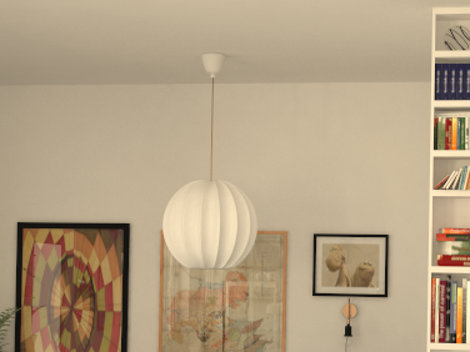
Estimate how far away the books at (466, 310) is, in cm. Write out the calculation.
Endpoints: (467, 279), (466, 342)
Real span ≈ 29.8 cm
Apparent span = √((467 − 466)² + (342 − 279)²) = 63 px
Focal length ≈ 1110 px
Depth = focal length × real span ÷ apparent span = 1110 × 29.8 ÷ 63 = 525.0 cm
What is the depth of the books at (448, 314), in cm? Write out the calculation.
Endpoints: (450, 280), (447, 342)
Real span ≈ 29.3 cm
Apparent span = √((450 − 447)² + (342 − 280)²) = 62 px
Depth = focal length × real span ÷ apparent span = 1110 × 29.3 ÷ 62 = 524.6 cm
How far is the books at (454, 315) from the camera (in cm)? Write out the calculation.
Endpoints: (456, 282), (454, 342)
Real span ≈ 28.6 cm
Apparent span = √((456 − 454)² + (342 − 282)²) = 60 px
Depth = focal length × real span ÷ apparent span = 1110 × 28.6 ÷ 60 = 529.1 cm
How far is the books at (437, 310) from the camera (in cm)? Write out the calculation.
Endpoints: (437, 278), (436, 340)
Real span ≈ 29.3 cm
Apparent span = √((437 − 436)² + (340 − 278)²) = 62 px
Depth = focal length × real span ÷ apparent span = 1110 × 29.3 ÷ 62 = 524.6 cm
